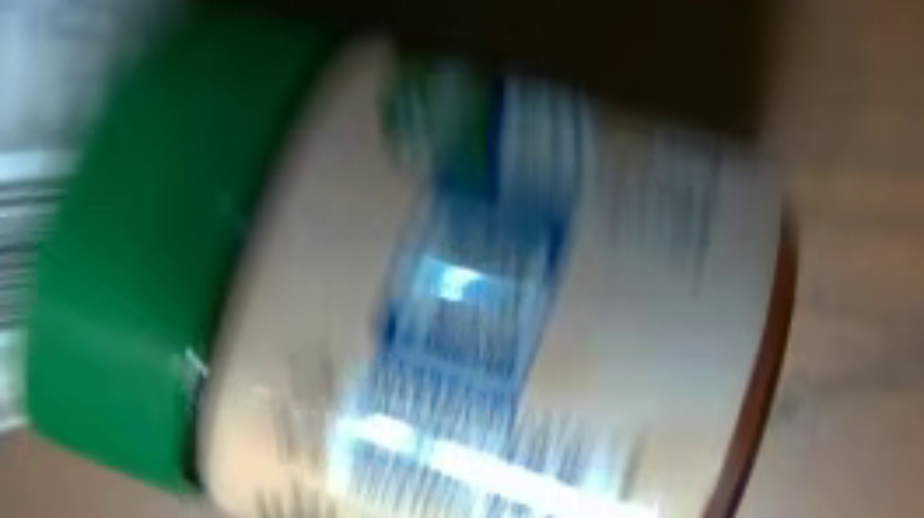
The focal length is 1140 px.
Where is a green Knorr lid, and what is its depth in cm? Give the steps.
Position in the image: (201, 110)
Endpoints: (91, 457), (231, 13)
Apparent size = √((231 - 91)² + (457 - 13)²) = 466 px
Physical size ≈ 5.6 cm
Distance = focal length · physical size / apparent size = 1140 · 5.6 / 466 = 13.7 cm
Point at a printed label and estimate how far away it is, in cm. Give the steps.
Position in the image: (498, 309)
Endpoints: (245, 261), (736, 416)
Apparent size = √((736 - 245)² + (416 - 261)²) = 515 px
Physical size ≈ 5.5 cm
Distance = focal length · physical size / apparent size = 1140 · 5.5 / 515 = 12.2 cm
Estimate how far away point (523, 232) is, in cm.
12.1
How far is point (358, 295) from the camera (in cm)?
12.1
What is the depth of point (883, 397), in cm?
18.7
